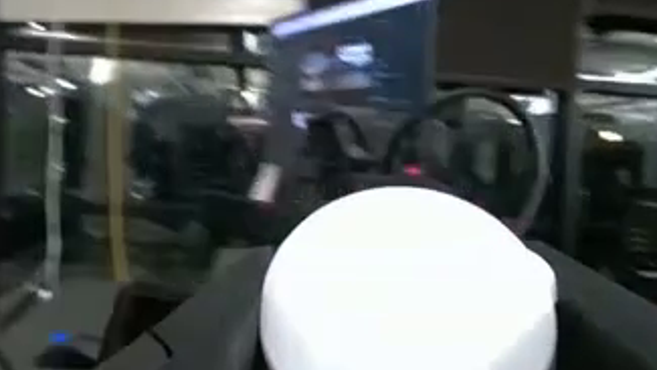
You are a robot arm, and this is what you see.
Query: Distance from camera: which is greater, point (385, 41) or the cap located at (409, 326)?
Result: Point (385, 41).
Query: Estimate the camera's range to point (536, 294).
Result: Approx. 8.9 centimetres.
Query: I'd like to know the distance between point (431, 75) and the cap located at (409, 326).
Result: Approx. 90.0 centimetres.
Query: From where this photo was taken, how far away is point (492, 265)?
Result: Approx. 9.3 centimetres.
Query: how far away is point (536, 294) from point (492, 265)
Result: Approx. 0.7 centimetres.
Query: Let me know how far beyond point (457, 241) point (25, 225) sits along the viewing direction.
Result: Approx. 334.1 centimetres.
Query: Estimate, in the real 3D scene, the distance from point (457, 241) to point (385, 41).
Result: Approx. 95.8 centimetres.
